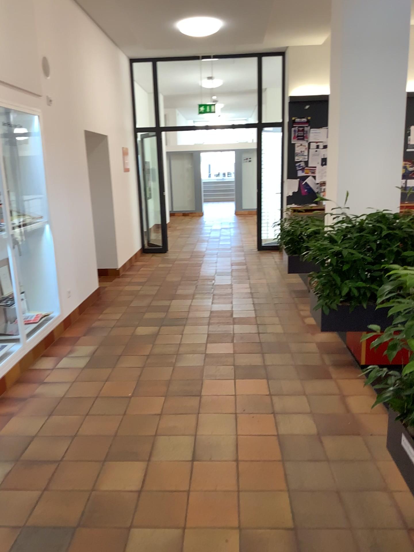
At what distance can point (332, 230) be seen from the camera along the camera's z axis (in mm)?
3652

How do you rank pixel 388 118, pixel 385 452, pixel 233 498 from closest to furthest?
1. pixel 233 498
2. pixel 385 452
3. pixel 388 118

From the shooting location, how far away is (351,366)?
366 cm

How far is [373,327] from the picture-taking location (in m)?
2.56

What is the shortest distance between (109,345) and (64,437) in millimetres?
1505

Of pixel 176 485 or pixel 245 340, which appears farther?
pixel 245 340

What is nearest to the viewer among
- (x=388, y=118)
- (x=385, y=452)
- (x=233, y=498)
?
(x=233, y=498)

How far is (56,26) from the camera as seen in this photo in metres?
4.63

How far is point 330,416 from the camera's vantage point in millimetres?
2984

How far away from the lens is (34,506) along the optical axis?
7.41 ft

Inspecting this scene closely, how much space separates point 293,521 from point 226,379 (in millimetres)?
1487

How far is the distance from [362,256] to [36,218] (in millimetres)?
2984

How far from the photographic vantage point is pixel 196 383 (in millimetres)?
3494

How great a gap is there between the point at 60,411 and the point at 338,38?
3.84 meters

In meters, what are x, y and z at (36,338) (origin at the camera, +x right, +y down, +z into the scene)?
(-1.53, 0.62, 4.14)

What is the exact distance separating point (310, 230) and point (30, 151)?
2.70 meters

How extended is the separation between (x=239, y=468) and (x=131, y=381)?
1.31 m

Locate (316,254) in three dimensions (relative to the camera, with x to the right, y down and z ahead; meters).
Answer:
(0.89, -0.12, 3.69)

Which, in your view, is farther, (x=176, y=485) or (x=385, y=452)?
(x=385, y=452)

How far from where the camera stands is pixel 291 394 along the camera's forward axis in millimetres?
3283

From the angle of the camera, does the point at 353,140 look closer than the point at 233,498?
No

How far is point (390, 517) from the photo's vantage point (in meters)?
2.13

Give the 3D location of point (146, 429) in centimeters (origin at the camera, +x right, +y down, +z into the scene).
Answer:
(-38, 101, 291)
